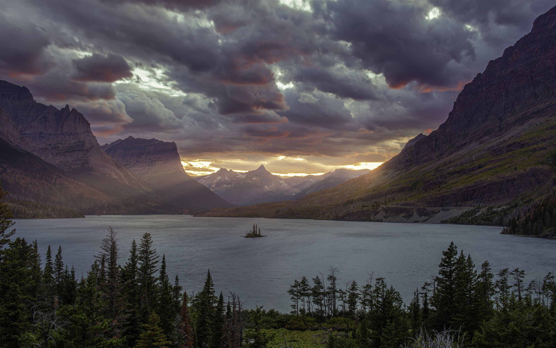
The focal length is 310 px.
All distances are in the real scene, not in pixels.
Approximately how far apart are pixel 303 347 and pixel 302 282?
28386 millimetres

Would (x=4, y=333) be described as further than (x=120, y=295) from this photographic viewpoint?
No

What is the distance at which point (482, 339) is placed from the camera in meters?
28.0

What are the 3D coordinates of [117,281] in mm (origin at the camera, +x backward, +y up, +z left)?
(-40906, -14183, 21224)

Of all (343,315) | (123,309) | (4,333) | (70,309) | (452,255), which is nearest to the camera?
(70,309)

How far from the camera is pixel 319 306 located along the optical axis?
7738 cm

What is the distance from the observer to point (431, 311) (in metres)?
56.1

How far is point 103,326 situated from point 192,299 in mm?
53640

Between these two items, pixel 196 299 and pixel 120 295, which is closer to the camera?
pixel 120 295

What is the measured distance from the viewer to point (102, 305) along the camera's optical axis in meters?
27.3

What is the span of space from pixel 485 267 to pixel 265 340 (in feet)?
216

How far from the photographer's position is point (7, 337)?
3005 cm

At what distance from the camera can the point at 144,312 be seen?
46.2m

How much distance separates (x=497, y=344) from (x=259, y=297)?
190 ft

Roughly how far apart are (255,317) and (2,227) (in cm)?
2911

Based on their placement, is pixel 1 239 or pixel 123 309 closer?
pixel 1 239

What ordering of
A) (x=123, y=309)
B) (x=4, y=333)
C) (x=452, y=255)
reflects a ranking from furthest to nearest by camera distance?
(x=452, y=255), (x=123, y=309), (x=4, y=333)

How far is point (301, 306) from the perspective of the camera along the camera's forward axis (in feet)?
254

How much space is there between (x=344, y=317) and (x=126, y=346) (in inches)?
1596

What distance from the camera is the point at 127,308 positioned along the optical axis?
150 feet

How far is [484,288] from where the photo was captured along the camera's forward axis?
147 ft

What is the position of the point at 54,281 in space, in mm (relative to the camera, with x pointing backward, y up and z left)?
(-66312, -23131, 47962)

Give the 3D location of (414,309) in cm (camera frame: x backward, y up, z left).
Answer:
(-5153, -2254, -2268)
